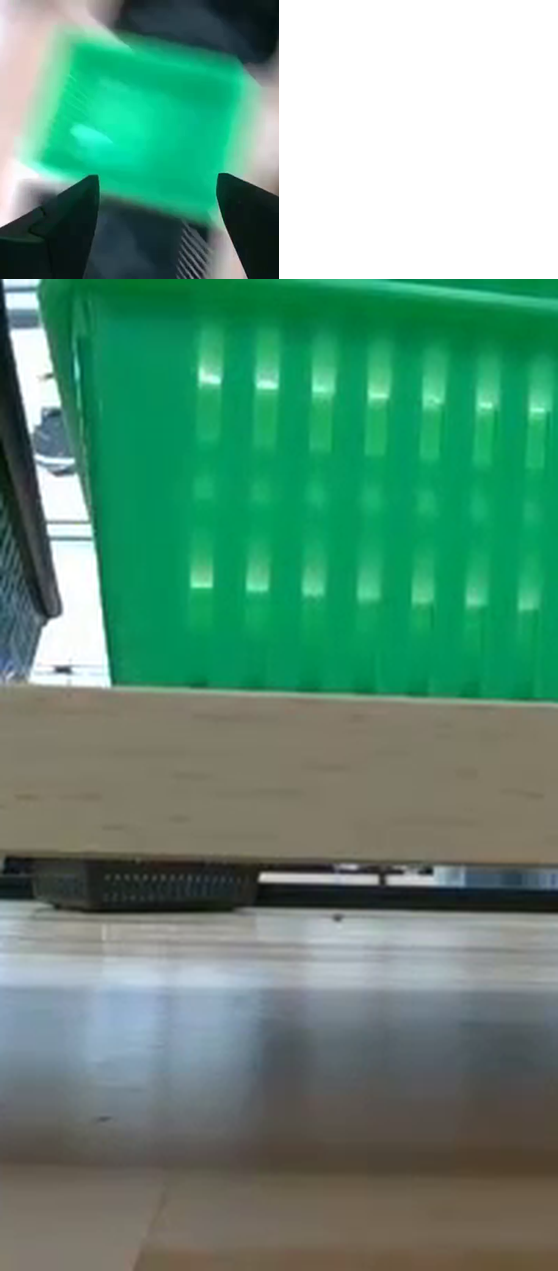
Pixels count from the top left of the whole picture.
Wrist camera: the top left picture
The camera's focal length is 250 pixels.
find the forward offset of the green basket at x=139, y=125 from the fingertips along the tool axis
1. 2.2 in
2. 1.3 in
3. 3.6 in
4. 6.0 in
4
